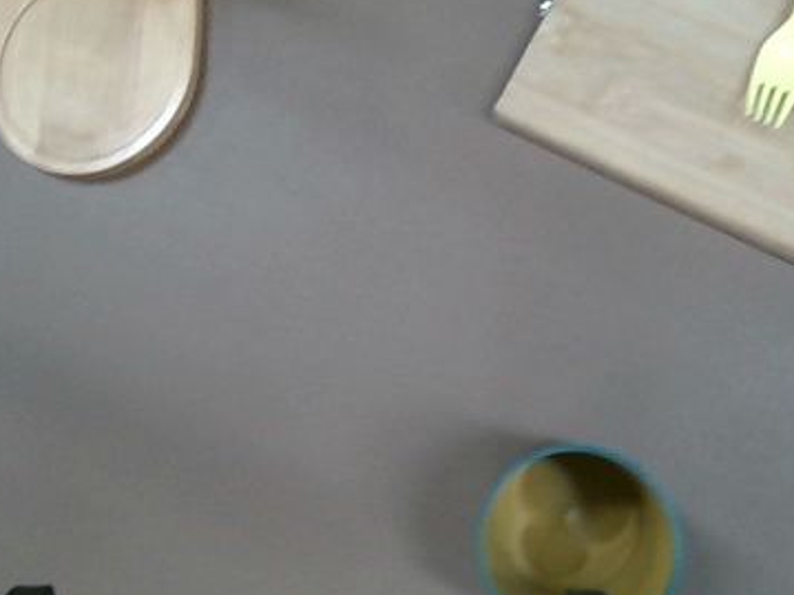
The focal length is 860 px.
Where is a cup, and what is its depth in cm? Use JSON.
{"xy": [573, 516], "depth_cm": 43.4}
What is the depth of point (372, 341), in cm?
47.1
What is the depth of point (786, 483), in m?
0.42
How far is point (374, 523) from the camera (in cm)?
45.8
